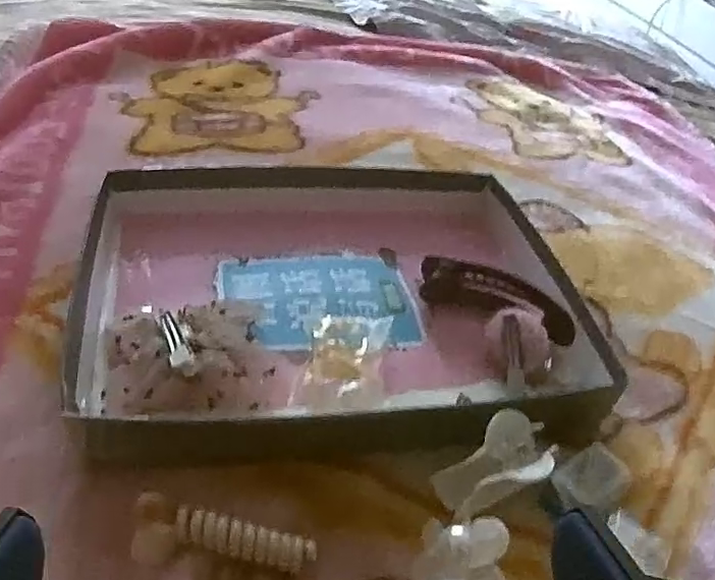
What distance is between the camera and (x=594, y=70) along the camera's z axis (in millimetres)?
915

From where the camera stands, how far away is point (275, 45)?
0.713m

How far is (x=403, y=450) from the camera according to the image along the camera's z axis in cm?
31.5

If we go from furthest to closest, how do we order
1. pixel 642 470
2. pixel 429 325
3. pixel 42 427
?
pixel 429 325, pixel 642 470, pixel 42 427

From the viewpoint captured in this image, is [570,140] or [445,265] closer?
[445,265]

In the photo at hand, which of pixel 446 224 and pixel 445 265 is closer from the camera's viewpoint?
pixel 445 265

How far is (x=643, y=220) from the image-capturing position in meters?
0.571

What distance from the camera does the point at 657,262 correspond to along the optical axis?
0.517 metres

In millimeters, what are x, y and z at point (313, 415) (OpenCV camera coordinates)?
(-20, 57, 280)

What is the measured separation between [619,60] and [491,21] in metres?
0.233

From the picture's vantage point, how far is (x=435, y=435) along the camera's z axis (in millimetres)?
312

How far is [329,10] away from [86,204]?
24.53 inches

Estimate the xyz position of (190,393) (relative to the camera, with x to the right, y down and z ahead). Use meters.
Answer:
(-0.082, 0.051, 0.300)

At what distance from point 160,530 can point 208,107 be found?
44.9 cm

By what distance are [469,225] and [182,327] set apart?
0.260 m

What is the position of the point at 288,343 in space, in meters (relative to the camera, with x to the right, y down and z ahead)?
(-0.040, 0.031, 0.361)

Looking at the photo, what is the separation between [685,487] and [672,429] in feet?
0.156

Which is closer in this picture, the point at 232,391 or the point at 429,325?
the point at 232,391

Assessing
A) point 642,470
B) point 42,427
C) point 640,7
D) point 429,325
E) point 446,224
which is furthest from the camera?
point 640,7

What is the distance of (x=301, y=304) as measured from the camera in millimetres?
387

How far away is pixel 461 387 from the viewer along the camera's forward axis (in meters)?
0.360

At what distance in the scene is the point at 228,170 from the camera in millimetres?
444

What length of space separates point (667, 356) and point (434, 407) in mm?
231
